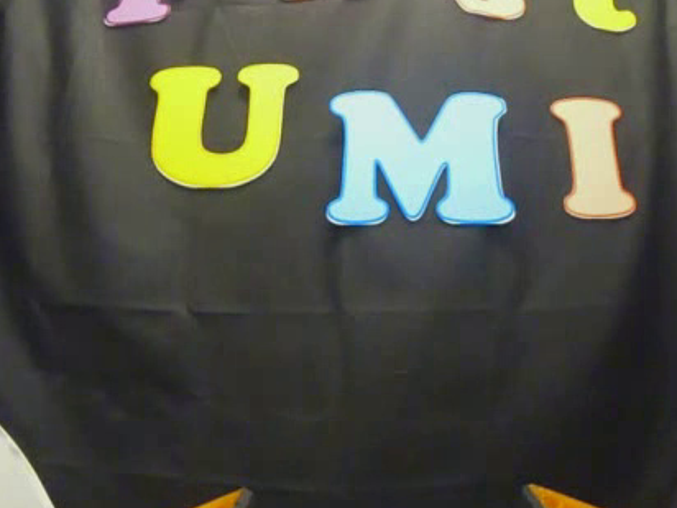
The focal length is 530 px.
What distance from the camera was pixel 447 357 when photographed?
0.953m

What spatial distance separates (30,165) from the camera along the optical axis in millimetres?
972

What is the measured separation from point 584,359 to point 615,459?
0.293 m

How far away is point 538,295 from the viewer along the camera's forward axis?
0.966 m

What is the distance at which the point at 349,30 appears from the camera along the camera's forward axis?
1.051 m

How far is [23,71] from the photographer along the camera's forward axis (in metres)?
0.985

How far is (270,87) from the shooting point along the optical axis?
1019mm

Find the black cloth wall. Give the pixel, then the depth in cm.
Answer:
[382, 383], 95.4 cm

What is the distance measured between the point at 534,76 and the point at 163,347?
0.983 m

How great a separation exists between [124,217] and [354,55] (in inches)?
23.63

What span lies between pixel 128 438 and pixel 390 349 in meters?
0.571

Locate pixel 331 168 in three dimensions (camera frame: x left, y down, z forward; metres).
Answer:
(0.016, -0.185, 0.993)

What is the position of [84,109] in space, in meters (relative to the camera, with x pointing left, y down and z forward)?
(0.556, -0.353, 1.009)

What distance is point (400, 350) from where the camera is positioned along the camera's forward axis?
95.6 cm

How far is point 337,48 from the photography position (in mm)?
1042
